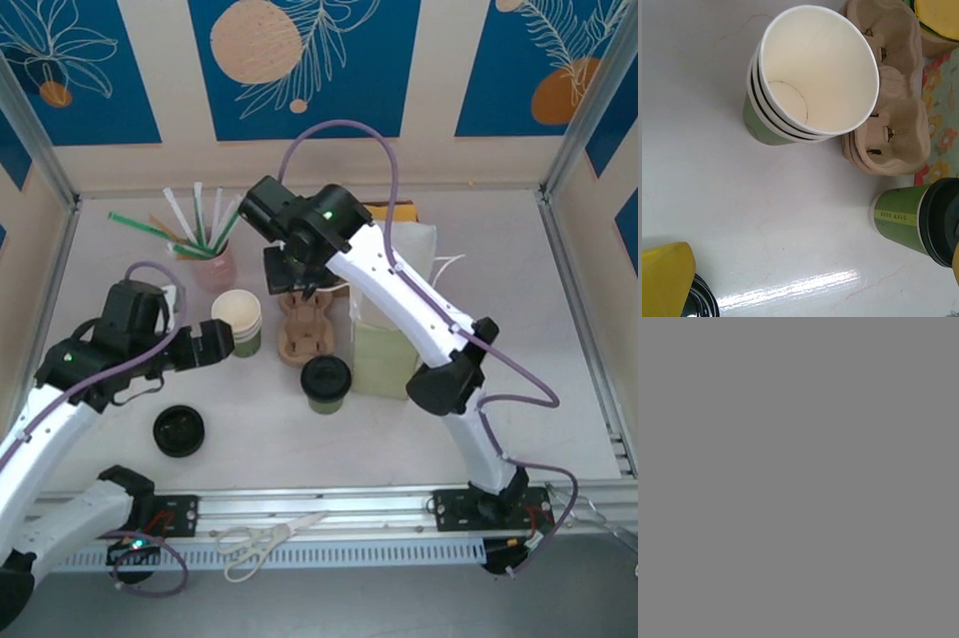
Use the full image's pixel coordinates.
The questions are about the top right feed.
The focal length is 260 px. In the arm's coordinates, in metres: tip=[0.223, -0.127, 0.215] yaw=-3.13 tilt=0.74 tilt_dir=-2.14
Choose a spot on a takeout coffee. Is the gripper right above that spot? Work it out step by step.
Takeout coffee: pixel (937, 219)
Spot straight below the gripper: (737, 217)
Gap right in the picture ≈ 0.160 m
Gap up in the picture ≈ -0.001 m
Picture right, in the arm's axes = (cos(yaw), sin(yaw)) = (cos(-3.13), sin(-3.13)) = (-1.000, -0.012)
Picture up, in the arm's axes = (-sin(yaw), cos(yaw)) = (0.012, -1.000)
Move = gap right × picture right + gap up × picture up = 0.160 × (-1.000, -0.012) + (-0.001) × (0.012, -1.000) = (-0.160, -0.001) m
Goal = tip + move = (0.223, -0.127) + (-0.160, -0.001) = (0.063, -0.128) m
Length of the move = √((-0.160)² + (-0.001)²) = 0.160 m
Lined up (within 0.02 m)? 0.160 ≥ 0.02, so no
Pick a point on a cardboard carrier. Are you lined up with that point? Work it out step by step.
Cardboard carrier: pixel (891, 112)
Spot straight below the gripper: (737, 217)
Gap right in the picture ≈ 0.181 m
Gap up in the picture ≈ 0.127 m
Picture right, in the arm's axes = (cos(yaw), sin(yaw)) = (cos(-3.13), sin(-3.13)) = (-1.000, -0.012)
Picture up, in the arm's axes = (-sin(yaw), cos(yaw)) = (0.012, -1.000)
Move = gap right × picture right + gap up × picture up = 0.181 × (-1.000, -0.012) + 0.127 × (0.012, -1.000) = (-0.179, -0.129) m
Goal = tip + move = (0.223, -0.127) + (-0.179, -0.129) = (0.044, -0.256) m
Length of the move = √((-0.179)² + (-0.129)²) = 0.221 m
Lined up (within 0.02 m)? 0.221 ≥ 0.02, so no
